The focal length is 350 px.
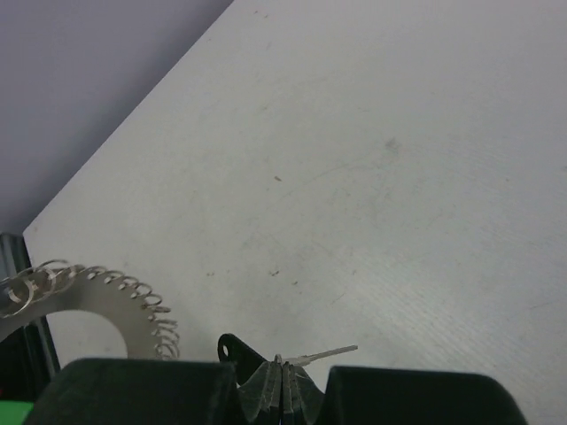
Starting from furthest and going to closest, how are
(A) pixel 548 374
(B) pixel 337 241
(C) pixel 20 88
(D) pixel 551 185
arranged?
1. (C) pixel 20 88
2. (B) pixel 337 241
3. (D) pixel 551 185
4. (A) pixel 548 374

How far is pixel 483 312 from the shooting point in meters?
0.240

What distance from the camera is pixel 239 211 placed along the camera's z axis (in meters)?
0.395

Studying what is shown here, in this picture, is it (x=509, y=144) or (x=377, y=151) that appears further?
(x=377, y=151)

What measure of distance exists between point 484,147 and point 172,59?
0.564 meters

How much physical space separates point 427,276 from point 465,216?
0.186 feet

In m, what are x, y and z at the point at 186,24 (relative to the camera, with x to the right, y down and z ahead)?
(-0.173, -0.340, 0.629)

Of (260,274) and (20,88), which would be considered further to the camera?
(20,88)

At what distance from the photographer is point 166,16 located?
1.997 ft

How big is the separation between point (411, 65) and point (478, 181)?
0.155m

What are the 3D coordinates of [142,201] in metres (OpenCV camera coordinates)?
(-0.198, -0.014, 0.494)

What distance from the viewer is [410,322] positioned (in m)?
0.261

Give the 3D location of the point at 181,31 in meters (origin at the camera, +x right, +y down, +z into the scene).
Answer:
(-0.184, -0.329, 0.631)

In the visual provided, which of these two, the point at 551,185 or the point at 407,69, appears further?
the point at 407,69

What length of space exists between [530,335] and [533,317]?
0.039 ft

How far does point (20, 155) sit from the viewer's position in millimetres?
587

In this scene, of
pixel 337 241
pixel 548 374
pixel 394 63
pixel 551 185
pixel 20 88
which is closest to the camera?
pixel 548 374

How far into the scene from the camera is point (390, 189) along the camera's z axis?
0.315 metres

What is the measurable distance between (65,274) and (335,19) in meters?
0.431

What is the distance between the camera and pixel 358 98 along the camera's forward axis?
37.8 centimetres

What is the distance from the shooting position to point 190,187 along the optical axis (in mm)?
455

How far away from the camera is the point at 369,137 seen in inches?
13.74

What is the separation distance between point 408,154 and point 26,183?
64.1 centimetres
